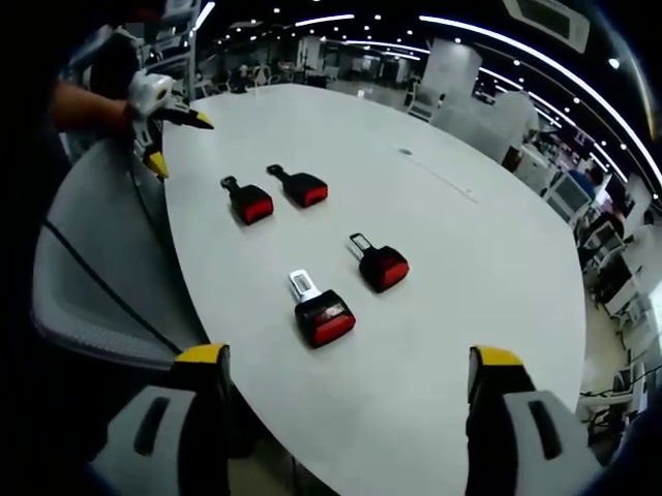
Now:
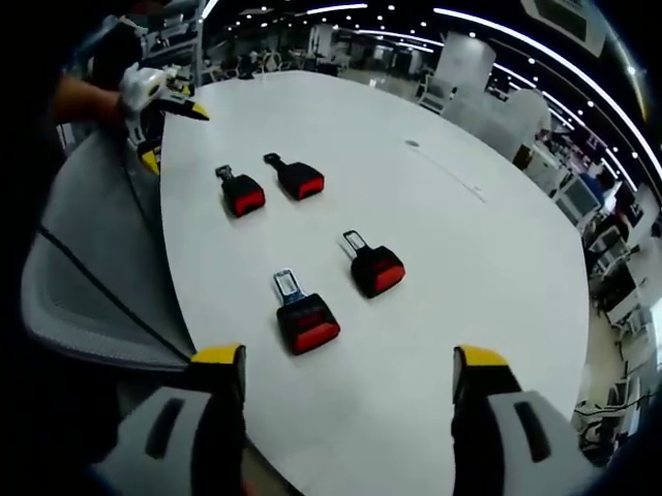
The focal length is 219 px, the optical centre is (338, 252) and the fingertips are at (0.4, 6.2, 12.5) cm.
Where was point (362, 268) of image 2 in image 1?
[370, 266]
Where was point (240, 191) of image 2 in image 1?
[249, 200]
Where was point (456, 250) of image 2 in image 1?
[453, 249]
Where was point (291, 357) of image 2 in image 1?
[310, 350]
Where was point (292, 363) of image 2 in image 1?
[311, 355]
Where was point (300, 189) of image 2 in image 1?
[306, 197]
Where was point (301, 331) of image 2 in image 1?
[319, 324]
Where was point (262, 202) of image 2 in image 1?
[270, 210]
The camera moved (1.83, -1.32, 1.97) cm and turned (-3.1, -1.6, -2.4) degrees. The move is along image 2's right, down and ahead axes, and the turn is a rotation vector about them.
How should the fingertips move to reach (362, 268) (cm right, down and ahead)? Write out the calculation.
Match in image 1: (370, 266)
Lens distortion: small
Corrected for the turn = (370, 266) rotated by (3.1, 1.6, 2.4) degrees = (376, 256)
Parallax in x = 376 - 362 = 14 px
Pixels from centre = 376 - 338 = 38 px
Depth = (focal length · move right - pixels from centre · move ahead) / parallax = (219 · 1.83 - 38 · 1.97) / 14 = (400.77 - 74.86) / 14 = 325.91 / 14 = 23.3 cm
Right of the camera = (x - centre x) · depth / focal length = (362 - 338) · 23.3 / 219 = 2.6 cm
Down from the camera = (y - centre y) · depth / focal length = (268 - 252) · 23.3 / 219 = 1.7 cm
Offset = (right, down, depth) - fingertips = (2.6, 1.7, 23.3) - (0.4, 6.2, 12.5) = (2.2, -4.5, 10.8) cm
Would the fingertips close on that exact spot? no
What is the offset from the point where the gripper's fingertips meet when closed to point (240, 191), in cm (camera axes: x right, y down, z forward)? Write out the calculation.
Match in image 1: (249, 200)
Lens distortion: too large to triangulate
Depth ≈ 26.7 cm
Right of the camera ≈ -13.2 cm
Down from the camera ≈ -8.3 cm
Offset = (right, down, depth) - fingertips = (-13.2, -8.3, 26.7) - (0.4, 6.2, 12.5) = (-13.6, -14.5, 14.2) cm
Would the fingertips close on that exact spot? no
